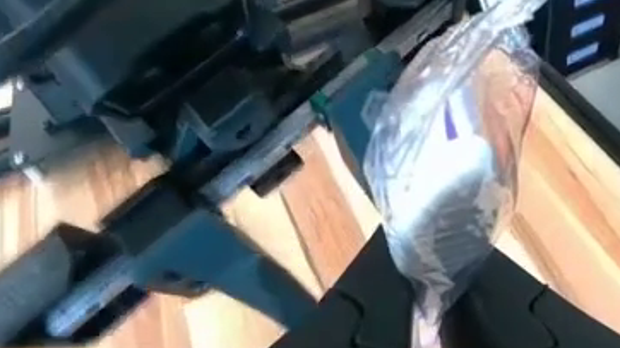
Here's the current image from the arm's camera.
Distance, point 53,182 to point 526,155 in centimetres? approx 39.5 cm
What is the true 3D distance from point 595,309 to point 74,108 in centimetres? 43.4 cm or so.
What's the depth of point 40,336 in this frame in centimetres? 17.3 cm from the camera.
Which of point 168,12 and point 526,155 is at the front, depth-wise? Point 168,12, I think.
Which one is farther, camera-wise: point 595,309 or point 547,69? Looks like point 547,69.
How far away does point 74,108 sit from the point where this was shot in centimetres? That's 49.7 cm.
